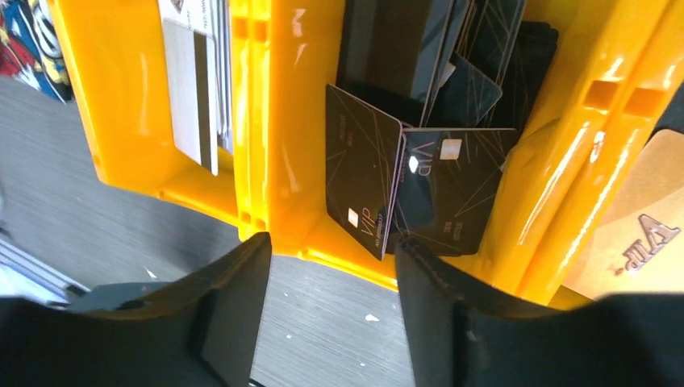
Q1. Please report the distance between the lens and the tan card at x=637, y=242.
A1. 15.6 centimetres

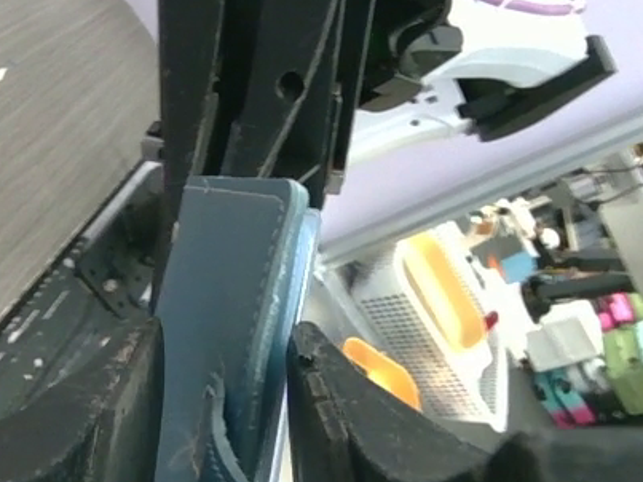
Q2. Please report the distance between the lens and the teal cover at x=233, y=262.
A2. 14.3 centimetres

